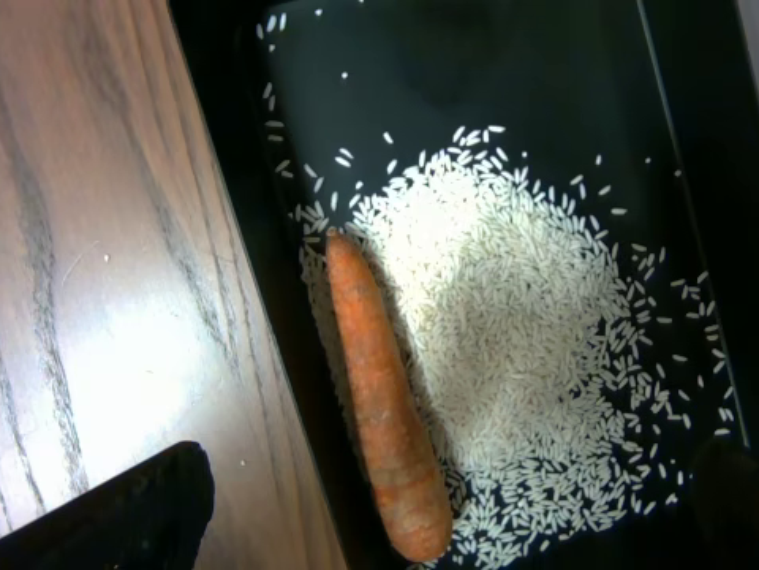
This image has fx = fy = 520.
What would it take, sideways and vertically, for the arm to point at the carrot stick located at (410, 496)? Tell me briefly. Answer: Go 1.3 cm to the left and 7.8 cm down.
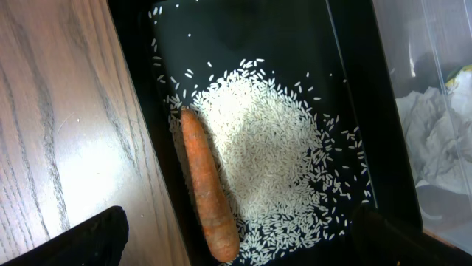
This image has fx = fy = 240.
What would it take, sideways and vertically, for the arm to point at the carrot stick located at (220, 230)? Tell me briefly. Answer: Go 1.3 cm to the left and 7.7 cm down.
